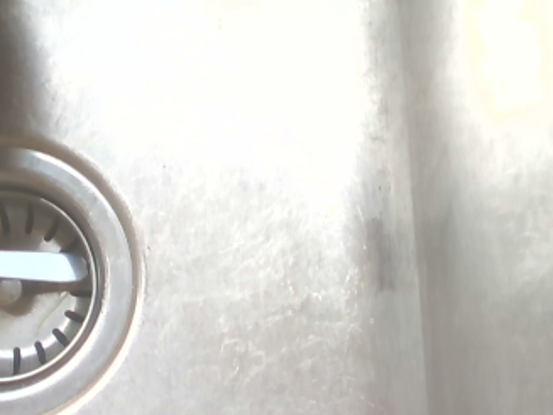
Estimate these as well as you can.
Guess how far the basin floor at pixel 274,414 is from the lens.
16.4 inches from the camera.
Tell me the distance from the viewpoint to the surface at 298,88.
It's 16.8 inches away.
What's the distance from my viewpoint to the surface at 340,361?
16.5 inches.
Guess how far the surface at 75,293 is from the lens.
It's roughly 16.6 inches from the lens.
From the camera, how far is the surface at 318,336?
Depth: 16.5 inches.
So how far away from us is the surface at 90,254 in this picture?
Somewhere near 16.6 inches.
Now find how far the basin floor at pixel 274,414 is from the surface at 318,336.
I'd say 1.4 inches.
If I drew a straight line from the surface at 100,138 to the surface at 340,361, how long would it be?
I get 5.3 inches.
